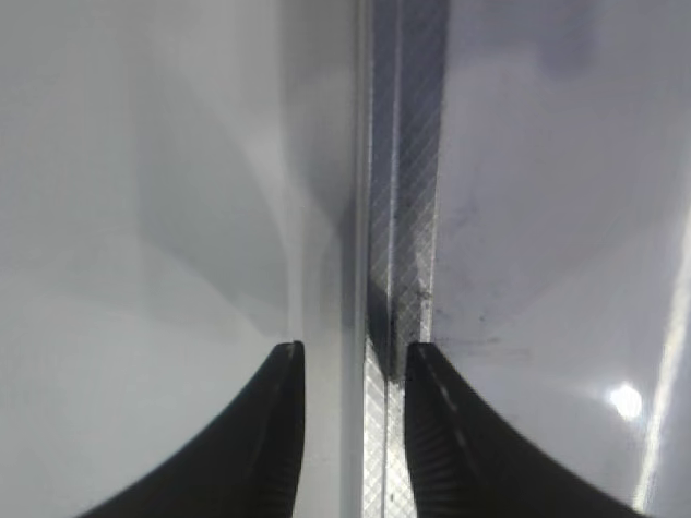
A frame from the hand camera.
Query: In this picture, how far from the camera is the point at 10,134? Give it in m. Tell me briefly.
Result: The depth of the point at 10,134 is 0.109m.
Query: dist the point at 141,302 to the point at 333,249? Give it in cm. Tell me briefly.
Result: The vector from the point at 141,302 to the point at 333,249 has a length of 4.6cm.
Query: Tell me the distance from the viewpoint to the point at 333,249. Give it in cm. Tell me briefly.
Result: The range from the camera to the point at 333,249 is 12.8cm.
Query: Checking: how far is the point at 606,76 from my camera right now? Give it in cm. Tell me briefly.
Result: The distance between the lens and the point at 606,76 is 12.0cm.
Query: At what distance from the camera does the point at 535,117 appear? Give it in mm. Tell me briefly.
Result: Seen from the camera, the point at 535,117 lies at a depth of 121mm.
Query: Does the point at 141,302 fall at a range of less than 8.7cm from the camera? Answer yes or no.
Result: no
